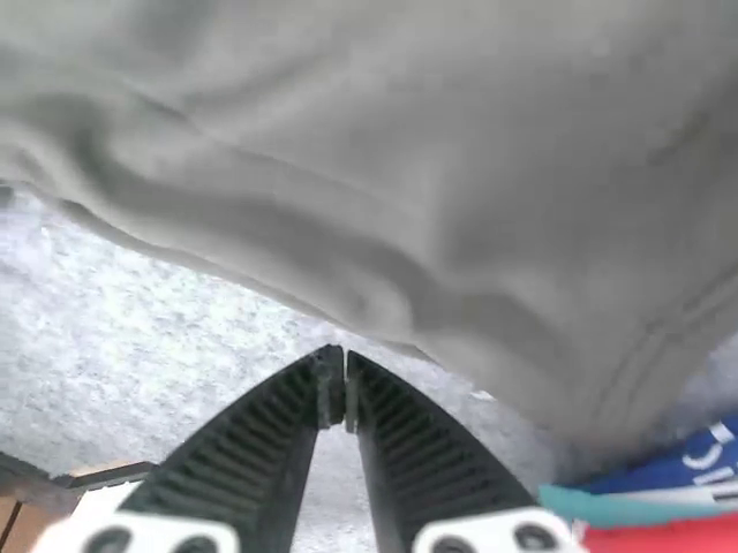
The z-distance from the camera to the olive shirt at [404, 173] is 0.145 m.
Of point [126, 139] and point [667, 85], the one with the larger depth is point [126, 139].
In this image, the depth of point [600, 91] is roughly 0.126 m.
Point [609, 482] has a depth from the camera of 0.203 m.
